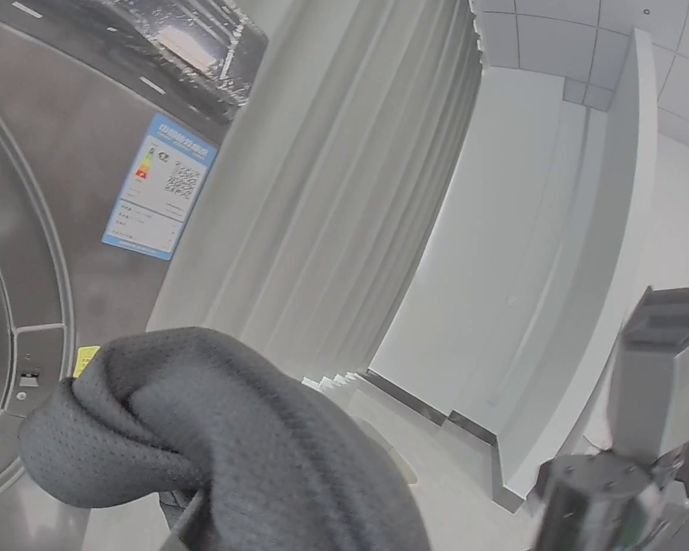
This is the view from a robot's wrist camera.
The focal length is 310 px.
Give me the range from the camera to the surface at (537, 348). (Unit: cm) About 213.2 cm
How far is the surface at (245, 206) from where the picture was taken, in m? About 0.817 m
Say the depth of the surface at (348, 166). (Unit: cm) About 116.4 cm
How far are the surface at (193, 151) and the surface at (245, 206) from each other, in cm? About 61.9 cm
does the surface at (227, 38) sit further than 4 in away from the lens Yes
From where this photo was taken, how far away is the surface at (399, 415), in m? About 1.983 m
